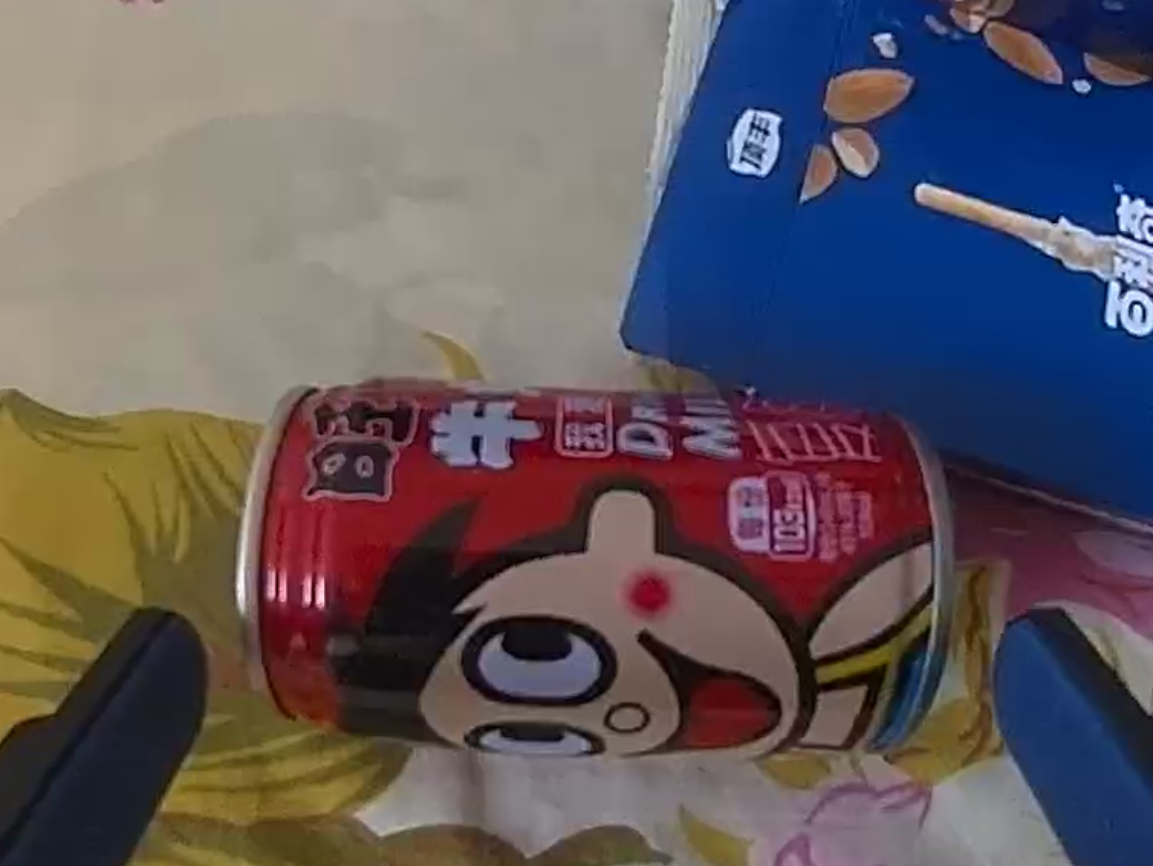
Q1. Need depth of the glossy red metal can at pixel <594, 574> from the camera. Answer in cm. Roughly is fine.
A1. About 10 cm.

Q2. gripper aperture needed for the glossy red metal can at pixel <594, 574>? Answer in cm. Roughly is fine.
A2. About 5 cm.

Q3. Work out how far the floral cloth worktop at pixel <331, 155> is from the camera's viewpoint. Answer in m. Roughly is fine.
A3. About 0.20 m.

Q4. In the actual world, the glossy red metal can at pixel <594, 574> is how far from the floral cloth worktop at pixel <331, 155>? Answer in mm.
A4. About 137 mm.

